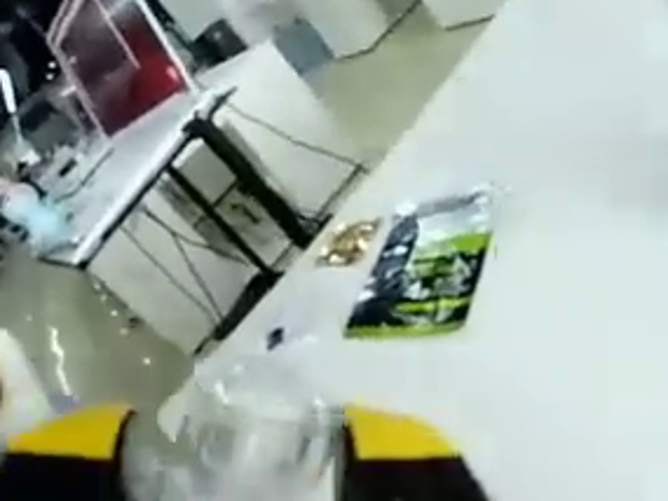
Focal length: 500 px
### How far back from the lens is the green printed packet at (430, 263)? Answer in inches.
~16.0 inches

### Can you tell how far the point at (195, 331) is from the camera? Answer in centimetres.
~200.1 centimetres

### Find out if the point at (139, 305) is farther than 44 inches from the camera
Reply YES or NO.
YES

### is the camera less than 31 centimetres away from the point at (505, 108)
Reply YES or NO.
NO

